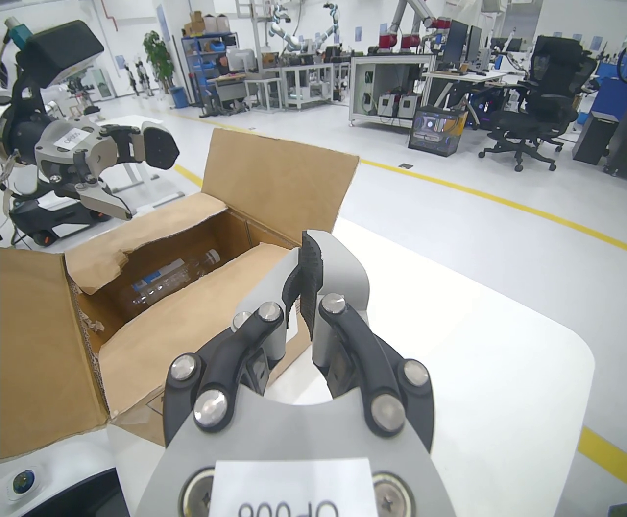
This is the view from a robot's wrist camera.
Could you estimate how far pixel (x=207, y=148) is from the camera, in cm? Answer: 306.0 centimetres.
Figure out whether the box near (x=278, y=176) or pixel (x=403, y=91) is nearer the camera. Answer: The box near (x=278, y=176).
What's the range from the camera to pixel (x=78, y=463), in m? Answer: 0.479 metres.
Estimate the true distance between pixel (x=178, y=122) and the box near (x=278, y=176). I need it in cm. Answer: 514.5 centimetres.
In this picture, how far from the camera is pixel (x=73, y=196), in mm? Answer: 220 millimetres.
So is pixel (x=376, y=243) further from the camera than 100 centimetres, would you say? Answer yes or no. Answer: No.
